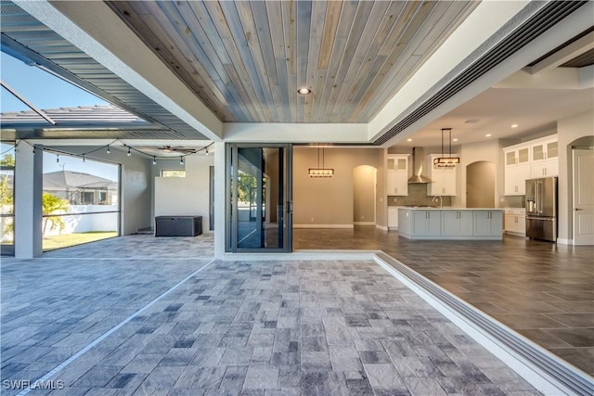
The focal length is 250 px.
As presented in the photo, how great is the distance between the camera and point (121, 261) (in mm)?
5348

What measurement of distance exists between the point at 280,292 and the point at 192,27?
10.4ft

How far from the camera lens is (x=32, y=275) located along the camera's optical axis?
4.34m

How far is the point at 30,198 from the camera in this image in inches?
222

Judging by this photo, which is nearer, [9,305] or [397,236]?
[9,305]

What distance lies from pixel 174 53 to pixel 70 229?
321 inches

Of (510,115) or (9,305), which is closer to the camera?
(9,305)

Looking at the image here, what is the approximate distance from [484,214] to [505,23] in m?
6.72

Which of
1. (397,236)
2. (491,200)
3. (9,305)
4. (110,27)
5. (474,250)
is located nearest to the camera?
(110,27)

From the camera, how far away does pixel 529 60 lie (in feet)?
6.96

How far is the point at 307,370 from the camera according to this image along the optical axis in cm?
193

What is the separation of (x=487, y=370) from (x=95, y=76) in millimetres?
4592

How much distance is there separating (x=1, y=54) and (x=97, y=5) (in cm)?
186

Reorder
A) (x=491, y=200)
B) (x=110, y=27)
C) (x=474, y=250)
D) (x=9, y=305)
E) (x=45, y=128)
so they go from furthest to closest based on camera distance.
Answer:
(x=491, y=200) > (x=474, y=250) > (x=45, y=128) > (x=9, y=305) > (x=110, y=27)

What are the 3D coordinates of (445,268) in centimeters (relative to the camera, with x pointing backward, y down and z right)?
(-416, 117, 246)

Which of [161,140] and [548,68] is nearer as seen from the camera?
[548,68]

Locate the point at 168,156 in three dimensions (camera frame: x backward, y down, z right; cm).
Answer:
(-978, -163, -503)

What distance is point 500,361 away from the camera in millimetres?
2020

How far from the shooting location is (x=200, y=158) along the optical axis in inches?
367

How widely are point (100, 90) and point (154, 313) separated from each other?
9.14ft

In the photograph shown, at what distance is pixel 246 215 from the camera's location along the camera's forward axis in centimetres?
547

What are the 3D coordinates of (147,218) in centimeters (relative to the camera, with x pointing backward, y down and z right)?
(-1030, 84, -618)

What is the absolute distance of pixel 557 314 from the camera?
2.54 m
